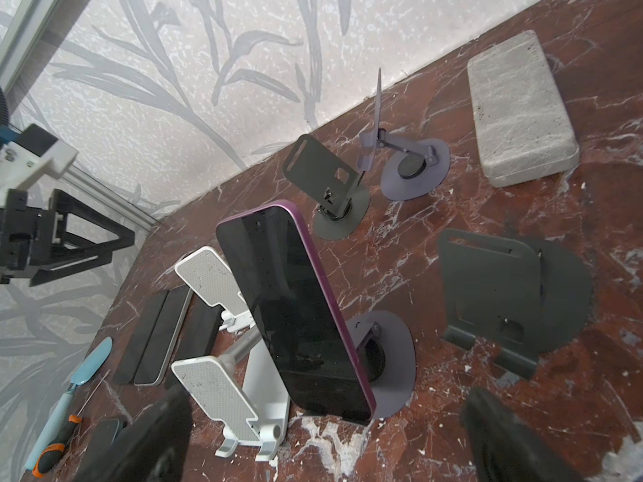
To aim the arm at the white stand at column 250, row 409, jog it 62 mm left and 151 mm down.
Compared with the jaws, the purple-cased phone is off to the left.
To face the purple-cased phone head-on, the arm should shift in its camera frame up.
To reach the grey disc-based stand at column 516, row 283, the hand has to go right.
